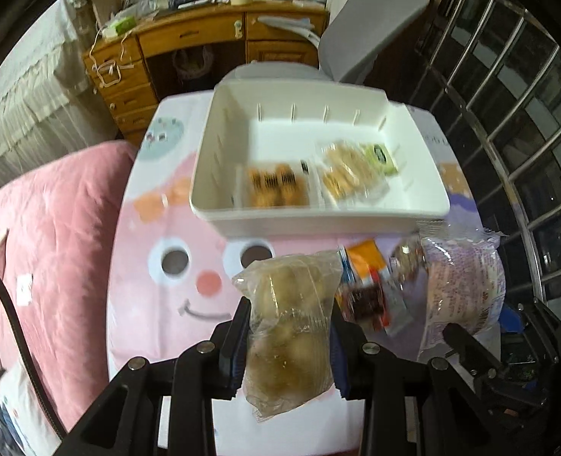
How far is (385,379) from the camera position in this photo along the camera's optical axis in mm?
61

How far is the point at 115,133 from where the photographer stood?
1.144 m

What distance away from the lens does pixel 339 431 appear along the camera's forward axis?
0.212 m

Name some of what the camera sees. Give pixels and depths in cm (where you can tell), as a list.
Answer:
- white bin (248, 215): 23.2 cm
- pink quilted bed (50, 230)
- counter (164, 322): 26.3 cm
- yellowish bag (292, 331): 9.8 cm

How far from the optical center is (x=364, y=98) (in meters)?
0.353

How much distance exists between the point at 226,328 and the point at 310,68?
3.407ft

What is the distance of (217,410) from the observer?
22.1 centimetres

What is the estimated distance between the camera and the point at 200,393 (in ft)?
0.191

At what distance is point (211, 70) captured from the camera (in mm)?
1204

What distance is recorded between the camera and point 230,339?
0.088 meters

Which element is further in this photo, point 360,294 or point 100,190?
point 100,190

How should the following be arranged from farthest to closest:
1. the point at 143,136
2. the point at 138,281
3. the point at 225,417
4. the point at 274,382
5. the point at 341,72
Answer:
1. the point at 143,136
2. the point at 341,72
3. the point at 138,281
4. the point at 225,417
5. the point at 274,382

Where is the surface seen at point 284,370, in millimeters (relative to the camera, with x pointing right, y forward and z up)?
(1, 96, -66)

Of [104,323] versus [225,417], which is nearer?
[225,417]

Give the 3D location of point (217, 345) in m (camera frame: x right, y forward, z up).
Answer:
(-0.026, 0.085, -0.048)

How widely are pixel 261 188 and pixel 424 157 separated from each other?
24.6cm

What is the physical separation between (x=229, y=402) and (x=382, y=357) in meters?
0.249

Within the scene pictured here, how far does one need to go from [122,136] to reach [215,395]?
1.679m
